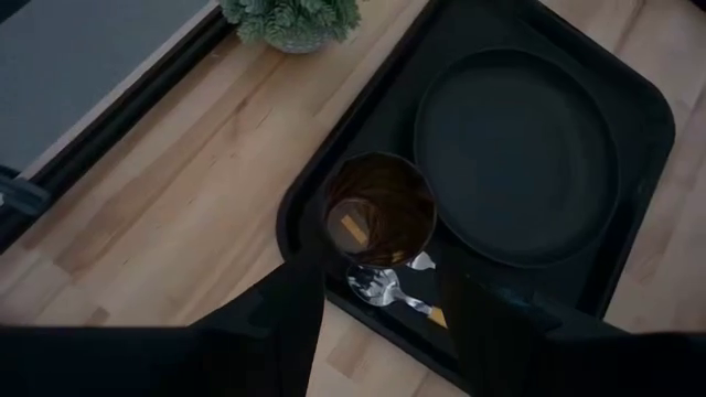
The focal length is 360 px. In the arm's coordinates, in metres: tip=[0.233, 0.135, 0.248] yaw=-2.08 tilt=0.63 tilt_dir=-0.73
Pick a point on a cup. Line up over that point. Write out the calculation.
Cup: at (378, 210)
Where the gripper would land: (327, 287)
Gap right in the image ≈ 0.049 m
Gap up in the image ≈ 0.077 m
Image right, in the arm's axes = (cos(yaw), sin(yaw)) = (cos(-2.08), sin(-2.08)) = (-0.487, -0.873)
Image up, in the arm's axes = (-sin(yaw), cos(yaw)) = (0.873, -0.487)
Move = gap right * image right + gap up * image up = 0.049 * (-0.487, -0.873) + 0.077 * (0.873, -0.487) = (0.043, -0.080) m
Target = tip + move = (0.233, 0.135) + (0.043, -0.080) = (0.276, 0.055) m
Distance to move = sqrt(0.043^2 + (-0.080)^2) = 0.091 m
Lined up to begin with (within 0.02 m)? 0.091 >= 0.02, so no
